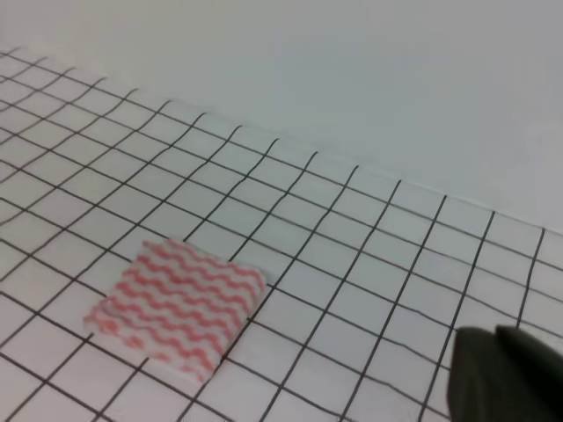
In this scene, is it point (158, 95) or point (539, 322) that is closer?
point (539, 322)

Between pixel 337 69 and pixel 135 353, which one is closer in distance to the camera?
pixel 135 353

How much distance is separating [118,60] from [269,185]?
25.8 cm

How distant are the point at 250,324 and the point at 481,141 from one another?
0.274 m

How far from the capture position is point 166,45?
1.940ft

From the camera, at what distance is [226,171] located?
547 millimetres

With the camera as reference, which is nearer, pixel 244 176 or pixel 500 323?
pixel 500 323

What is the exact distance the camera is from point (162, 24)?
0.576 m

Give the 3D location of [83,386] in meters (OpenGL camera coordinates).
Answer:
(-0.127, -0.107, -0.361)

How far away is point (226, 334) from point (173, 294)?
0.053 meters

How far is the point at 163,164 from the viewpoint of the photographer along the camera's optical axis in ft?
1.784

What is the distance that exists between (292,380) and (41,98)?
430 mm

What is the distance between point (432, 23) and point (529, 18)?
0.241 feet

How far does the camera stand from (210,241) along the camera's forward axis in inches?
18.63

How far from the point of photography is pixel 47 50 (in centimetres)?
67.9

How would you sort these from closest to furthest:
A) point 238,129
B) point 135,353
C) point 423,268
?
point 135,353
point 423,268
point 238,129

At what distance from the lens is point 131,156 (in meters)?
0.546

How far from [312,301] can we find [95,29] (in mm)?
417

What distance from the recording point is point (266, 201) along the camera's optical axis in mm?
521

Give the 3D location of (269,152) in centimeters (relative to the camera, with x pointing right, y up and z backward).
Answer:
(-0.3, 8.0, -57.7)

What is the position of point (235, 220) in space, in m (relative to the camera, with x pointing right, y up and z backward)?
(-0.034, 0.006, -0.497)

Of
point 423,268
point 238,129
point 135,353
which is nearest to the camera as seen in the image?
point 135,353

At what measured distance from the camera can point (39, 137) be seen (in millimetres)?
552
